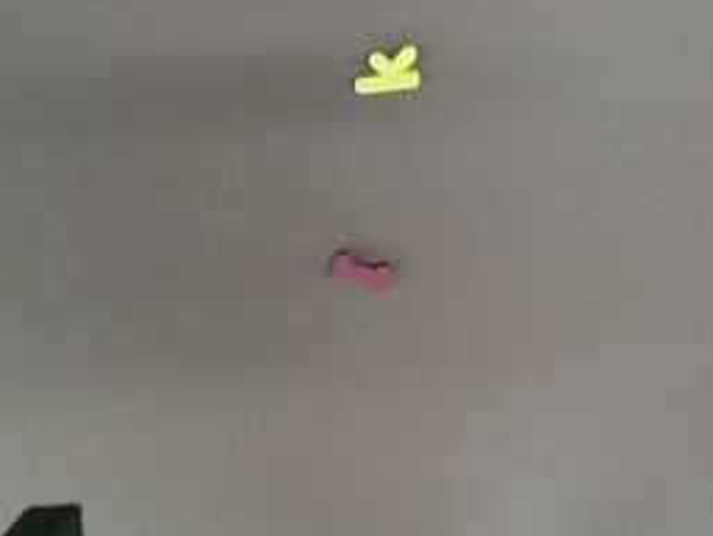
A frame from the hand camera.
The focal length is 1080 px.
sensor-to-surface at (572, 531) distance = 67.6 centimeters
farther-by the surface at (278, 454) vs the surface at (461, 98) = 11.2 centimeters
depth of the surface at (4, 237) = 61.0 centimeters
